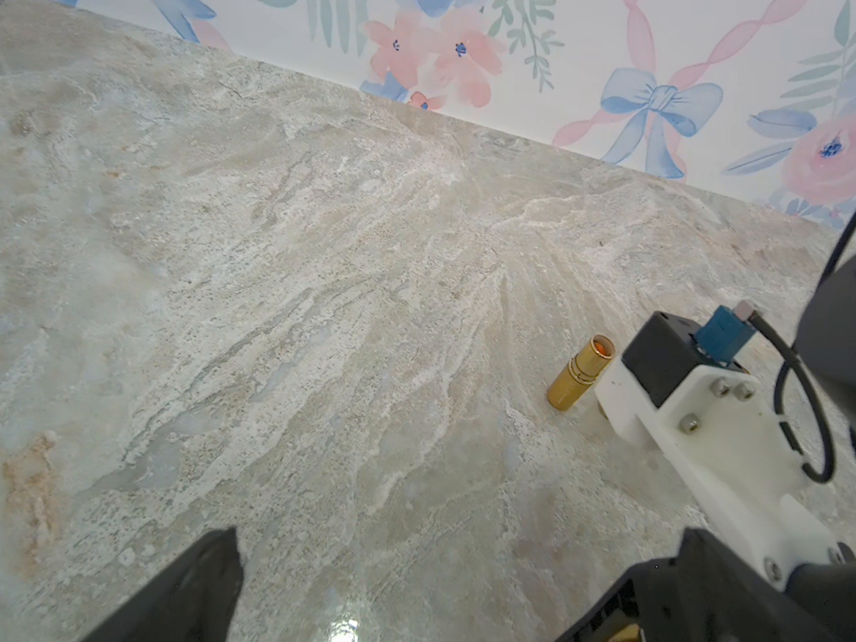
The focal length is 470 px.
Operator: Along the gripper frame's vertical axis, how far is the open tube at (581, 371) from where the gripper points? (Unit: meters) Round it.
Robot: 0.09 meters down
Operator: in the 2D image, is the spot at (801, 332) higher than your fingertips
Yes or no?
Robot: yes
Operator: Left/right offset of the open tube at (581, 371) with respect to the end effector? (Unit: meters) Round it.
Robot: 0.07 meters right
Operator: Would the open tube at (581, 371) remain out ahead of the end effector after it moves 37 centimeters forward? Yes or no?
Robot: no
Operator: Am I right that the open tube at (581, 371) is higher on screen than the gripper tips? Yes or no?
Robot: yes
